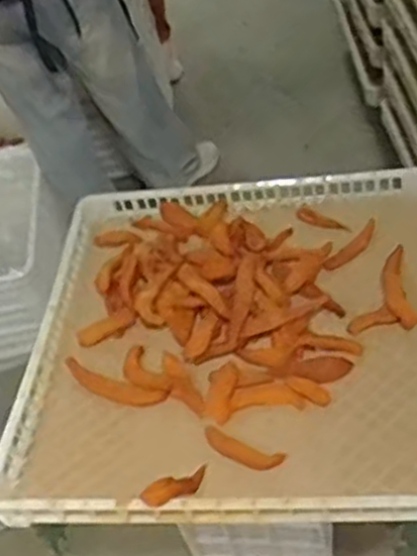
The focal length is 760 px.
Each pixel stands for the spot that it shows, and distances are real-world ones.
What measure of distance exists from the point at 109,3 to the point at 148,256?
0.789 metres

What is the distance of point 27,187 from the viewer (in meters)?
2.132

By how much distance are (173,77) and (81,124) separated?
2.103 ft

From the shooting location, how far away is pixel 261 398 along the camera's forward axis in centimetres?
111.5

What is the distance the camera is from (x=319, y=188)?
1432 mm

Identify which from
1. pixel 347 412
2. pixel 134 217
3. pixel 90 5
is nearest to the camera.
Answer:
pixel 347 412

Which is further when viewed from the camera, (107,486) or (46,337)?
(46,337)

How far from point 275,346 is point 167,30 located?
1.928 metres

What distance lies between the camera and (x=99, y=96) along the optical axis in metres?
2.053

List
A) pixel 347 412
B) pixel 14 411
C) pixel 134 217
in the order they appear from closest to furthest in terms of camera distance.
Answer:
pixel 347 412
pixel 14 411
pixel 134 217

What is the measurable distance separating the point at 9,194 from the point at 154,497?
1304mm

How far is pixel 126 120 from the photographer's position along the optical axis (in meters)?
2.121

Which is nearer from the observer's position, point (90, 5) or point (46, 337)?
point (46, 337)

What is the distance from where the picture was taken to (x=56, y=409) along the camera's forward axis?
47.04 inches

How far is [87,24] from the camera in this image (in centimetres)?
182.4

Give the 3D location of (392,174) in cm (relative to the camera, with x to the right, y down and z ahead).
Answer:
(33.2, -18.6, 137.4)

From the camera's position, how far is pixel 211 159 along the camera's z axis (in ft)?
7.812

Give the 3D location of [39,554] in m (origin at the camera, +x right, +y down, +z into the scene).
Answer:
(-0.363, 0.595, 1.598)

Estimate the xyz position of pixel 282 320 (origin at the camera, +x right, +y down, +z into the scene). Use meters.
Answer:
(0.117, 0.068, 1.193)

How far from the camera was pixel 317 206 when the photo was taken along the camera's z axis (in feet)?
4.751

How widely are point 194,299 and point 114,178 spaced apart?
1.176m

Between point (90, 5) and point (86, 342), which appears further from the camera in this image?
point (90, 5)

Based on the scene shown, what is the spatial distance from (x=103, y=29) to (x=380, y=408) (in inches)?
47.05
